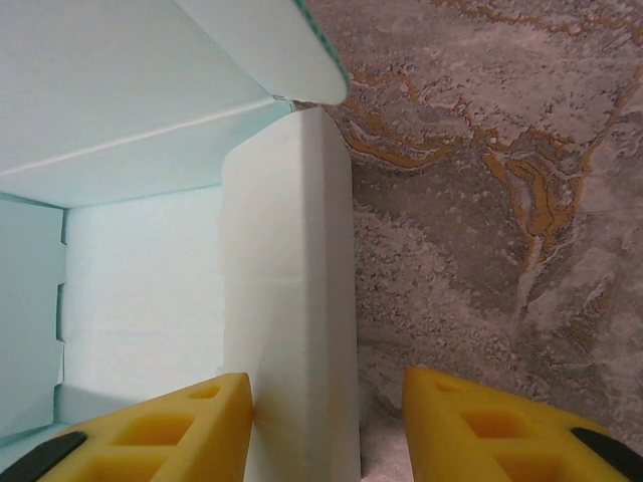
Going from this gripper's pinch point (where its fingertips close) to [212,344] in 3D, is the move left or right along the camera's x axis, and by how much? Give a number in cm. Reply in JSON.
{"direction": "left", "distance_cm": 4.1}

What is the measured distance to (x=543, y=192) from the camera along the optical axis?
105 mm

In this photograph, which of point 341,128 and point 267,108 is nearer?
point 267,108

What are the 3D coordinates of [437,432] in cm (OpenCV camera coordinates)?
(2.0, 3.4, 6.9)

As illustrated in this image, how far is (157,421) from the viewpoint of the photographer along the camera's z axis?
0.07 m

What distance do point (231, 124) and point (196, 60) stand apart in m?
0.02

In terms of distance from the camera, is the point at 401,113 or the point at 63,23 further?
the point at 401,113

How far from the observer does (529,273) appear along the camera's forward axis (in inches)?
4.12

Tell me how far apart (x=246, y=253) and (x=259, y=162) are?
2.4 cm

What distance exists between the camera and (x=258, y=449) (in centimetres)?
9.5

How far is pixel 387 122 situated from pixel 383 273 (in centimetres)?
4.9

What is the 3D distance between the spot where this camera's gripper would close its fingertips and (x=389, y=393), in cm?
3.2

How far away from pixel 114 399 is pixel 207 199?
0.10 meters

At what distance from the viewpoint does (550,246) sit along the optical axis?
10.3 centimetres

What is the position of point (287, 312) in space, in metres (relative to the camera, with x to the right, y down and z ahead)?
(-0.008, 0.016, 0.091)

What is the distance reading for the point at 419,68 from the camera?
4.86 inches

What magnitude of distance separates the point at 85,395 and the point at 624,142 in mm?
216

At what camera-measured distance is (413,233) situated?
119 mm

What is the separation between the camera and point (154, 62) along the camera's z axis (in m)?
0.08

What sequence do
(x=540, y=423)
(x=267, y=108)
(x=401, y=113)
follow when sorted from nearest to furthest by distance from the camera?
(x=540, y=423)
(x=267, y=108)
(x=401, y=113)

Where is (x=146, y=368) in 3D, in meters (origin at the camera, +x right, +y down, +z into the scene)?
(-0.071, 0.051, 0.156)

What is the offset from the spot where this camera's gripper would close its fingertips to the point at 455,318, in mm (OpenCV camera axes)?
(37, -13, 18)

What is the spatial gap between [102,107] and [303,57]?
0.177 feet

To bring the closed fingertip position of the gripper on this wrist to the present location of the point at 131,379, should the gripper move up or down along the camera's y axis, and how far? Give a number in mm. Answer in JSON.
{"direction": "down", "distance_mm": 21}

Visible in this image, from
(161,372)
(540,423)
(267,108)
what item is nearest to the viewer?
(540,423)

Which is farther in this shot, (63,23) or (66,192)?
(66,192)

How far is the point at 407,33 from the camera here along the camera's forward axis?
4.97 inches
